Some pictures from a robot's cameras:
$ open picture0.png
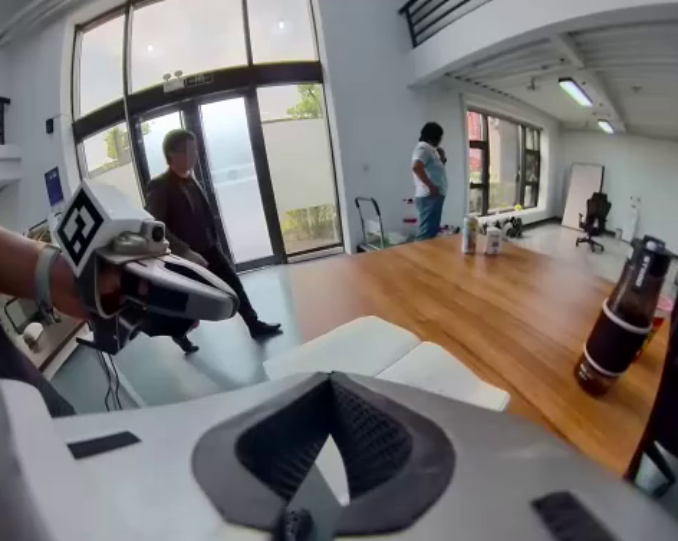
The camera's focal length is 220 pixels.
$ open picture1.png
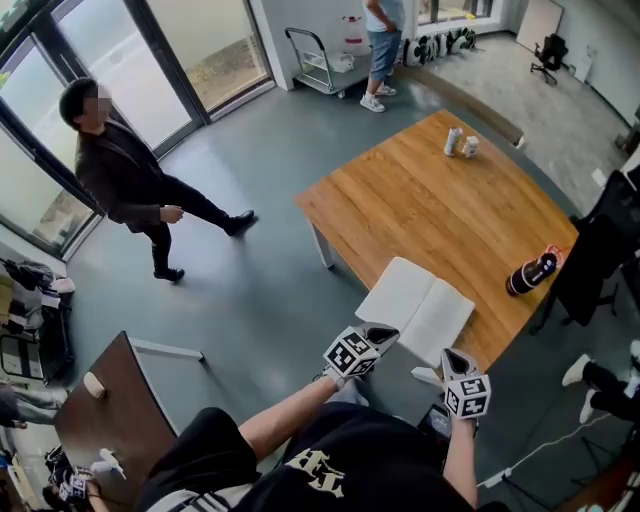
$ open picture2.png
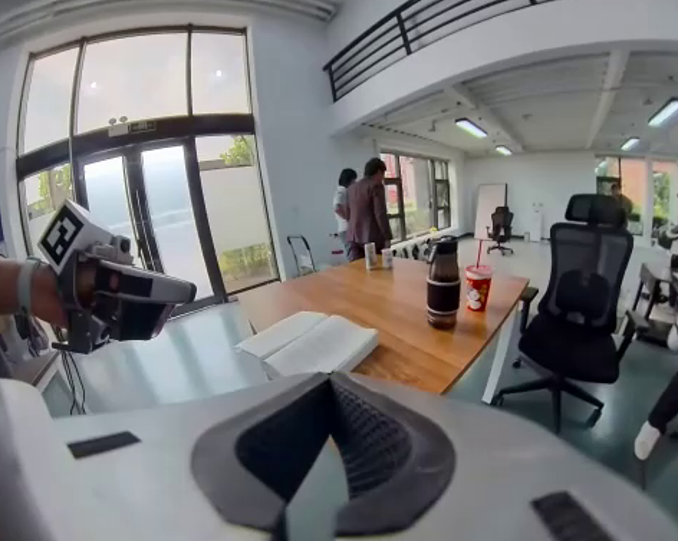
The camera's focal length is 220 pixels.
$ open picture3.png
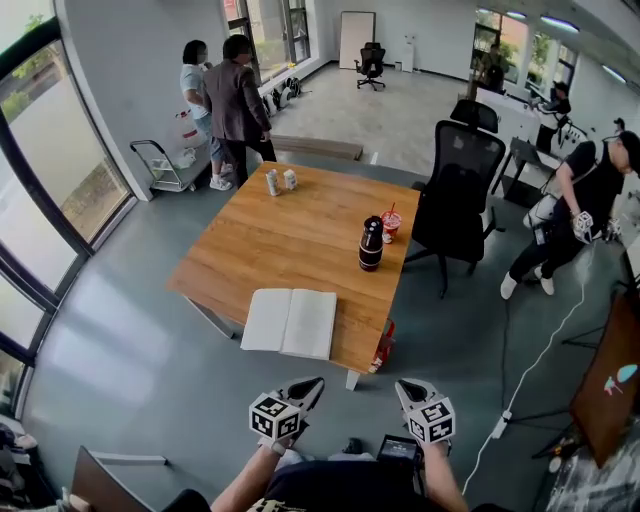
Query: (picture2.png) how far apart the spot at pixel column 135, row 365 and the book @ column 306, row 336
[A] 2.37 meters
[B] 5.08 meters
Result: [A]
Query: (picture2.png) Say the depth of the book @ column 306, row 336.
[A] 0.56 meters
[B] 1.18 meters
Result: [A]
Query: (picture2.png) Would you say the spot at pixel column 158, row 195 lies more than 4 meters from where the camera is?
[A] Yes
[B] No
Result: [B]
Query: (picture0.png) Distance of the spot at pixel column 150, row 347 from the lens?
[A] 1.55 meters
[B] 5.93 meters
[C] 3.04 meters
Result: [A]
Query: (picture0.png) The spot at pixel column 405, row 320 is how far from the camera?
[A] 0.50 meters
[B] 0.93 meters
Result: [A]
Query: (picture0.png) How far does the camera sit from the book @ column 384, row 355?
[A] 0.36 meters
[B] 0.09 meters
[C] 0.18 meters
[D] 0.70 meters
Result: [A]
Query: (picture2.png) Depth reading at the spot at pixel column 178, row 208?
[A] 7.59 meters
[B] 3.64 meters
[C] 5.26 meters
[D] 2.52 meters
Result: [D]
